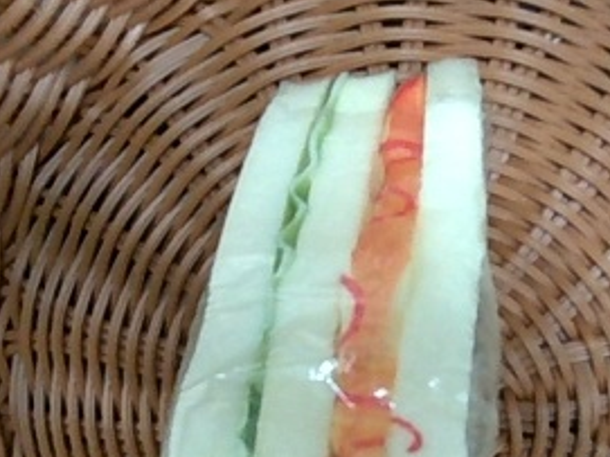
The distance from the camera to the spot at pixel (446, 212) is 16.3 centimetres.
As for the spot at pixel (14, 300) and the spot at pixel (345, 451), the farther away is the spot at pixel (14, 300).
Seen from the camera, the spot at pixel (320, 61) lies at a depth of 21.2 centimetres.
The spot at pixel (521, 440) appears at a camera distance of 21.2 centimetres.
The estimated depth of the spot at pixel (93, 28) from the camera is 20.9 centimetres.
